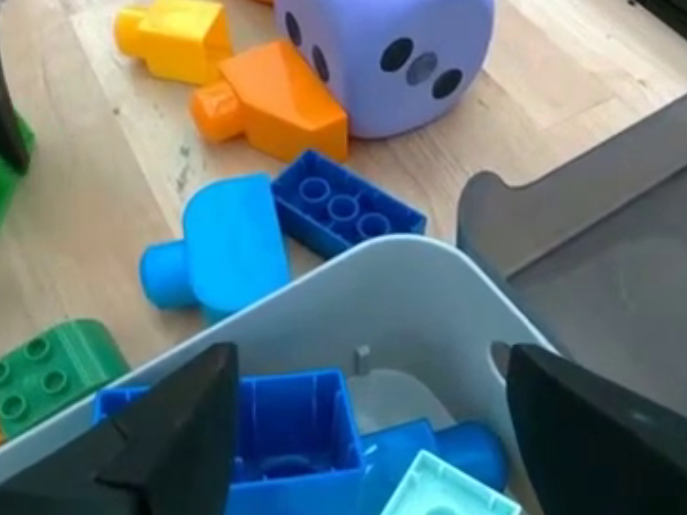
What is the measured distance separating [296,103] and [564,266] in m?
0.14

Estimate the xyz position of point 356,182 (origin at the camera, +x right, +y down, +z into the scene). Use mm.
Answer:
(5, -32, 261)

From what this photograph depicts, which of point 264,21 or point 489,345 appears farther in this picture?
point 264,21

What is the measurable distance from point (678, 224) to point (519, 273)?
3.07 inches

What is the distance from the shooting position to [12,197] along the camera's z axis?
0.28m

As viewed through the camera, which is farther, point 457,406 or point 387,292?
point 457,406

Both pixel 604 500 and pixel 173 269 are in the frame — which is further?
pixel 173 269

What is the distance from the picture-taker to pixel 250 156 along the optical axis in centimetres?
29.8

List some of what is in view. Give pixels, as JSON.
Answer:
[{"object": "clear bin", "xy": [506, 330]}]

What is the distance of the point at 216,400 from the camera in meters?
0.09

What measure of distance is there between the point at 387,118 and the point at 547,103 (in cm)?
9.1

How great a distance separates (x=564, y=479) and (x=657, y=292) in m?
0.20

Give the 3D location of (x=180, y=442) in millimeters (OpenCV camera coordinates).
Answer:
(-19, 22, 71)

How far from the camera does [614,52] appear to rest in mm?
339

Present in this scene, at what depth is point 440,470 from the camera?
6.49 inches

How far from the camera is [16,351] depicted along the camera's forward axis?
22.3 cm

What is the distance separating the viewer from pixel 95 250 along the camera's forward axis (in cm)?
26.8

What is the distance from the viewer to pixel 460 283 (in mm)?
175
